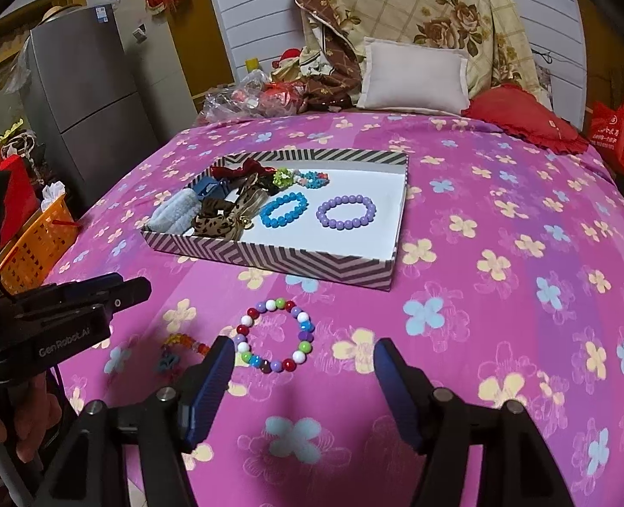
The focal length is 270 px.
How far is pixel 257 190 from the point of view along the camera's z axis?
1.135 feet

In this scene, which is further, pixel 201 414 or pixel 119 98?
pixel 119 98

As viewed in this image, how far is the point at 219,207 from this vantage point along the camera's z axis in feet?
1.069

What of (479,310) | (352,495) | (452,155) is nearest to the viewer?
(352,495)

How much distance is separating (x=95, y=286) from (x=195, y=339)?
10.3 centimetres

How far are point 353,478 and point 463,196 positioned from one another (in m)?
0.340

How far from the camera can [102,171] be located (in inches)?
39.54

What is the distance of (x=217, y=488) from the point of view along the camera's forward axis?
117 mm

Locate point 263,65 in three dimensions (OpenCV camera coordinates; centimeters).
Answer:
(-22.8, -94.3, 105.4)

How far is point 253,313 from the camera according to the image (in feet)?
0.725

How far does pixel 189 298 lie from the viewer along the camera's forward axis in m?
0.255

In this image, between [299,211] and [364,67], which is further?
[364,67]

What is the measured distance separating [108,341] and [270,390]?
8.27 inches

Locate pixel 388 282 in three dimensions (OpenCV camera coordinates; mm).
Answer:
(64, 23, 213)

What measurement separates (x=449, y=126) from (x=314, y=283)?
0.503 metres

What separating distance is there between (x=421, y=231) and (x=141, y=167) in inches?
32.60

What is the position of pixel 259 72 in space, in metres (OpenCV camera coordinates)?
(-0.212, -0.785, 0.928)

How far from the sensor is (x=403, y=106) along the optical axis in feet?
2.530

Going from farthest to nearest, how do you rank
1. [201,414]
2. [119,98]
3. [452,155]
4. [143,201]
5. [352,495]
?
1. [119,98]
2. [143,201]
3. [452,155]
4. [352,495]
5. [201,414]

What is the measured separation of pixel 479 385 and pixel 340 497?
0.122 metres

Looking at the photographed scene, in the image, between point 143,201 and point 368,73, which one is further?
point 368,73

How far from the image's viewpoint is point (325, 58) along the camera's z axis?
0.833 meters

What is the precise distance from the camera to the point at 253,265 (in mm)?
266
